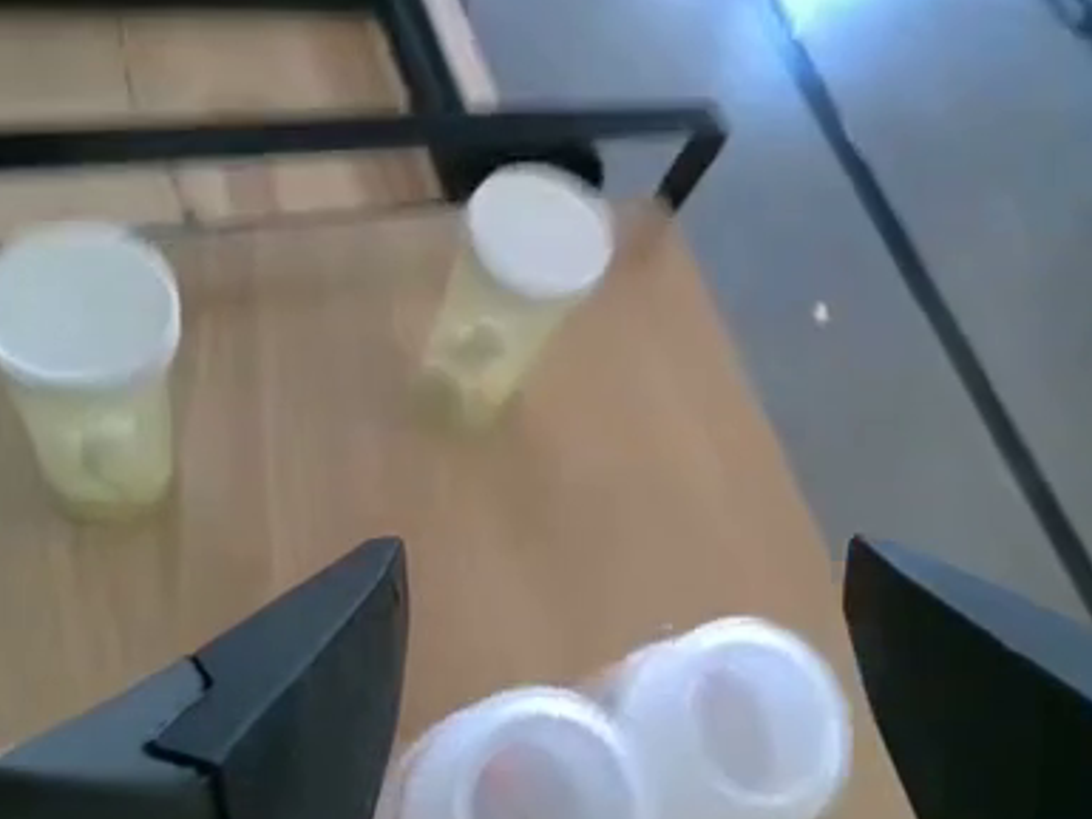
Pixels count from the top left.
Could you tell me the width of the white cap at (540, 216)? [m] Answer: approx. 0.026 m
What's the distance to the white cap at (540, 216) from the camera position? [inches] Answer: approx. 6.4 in
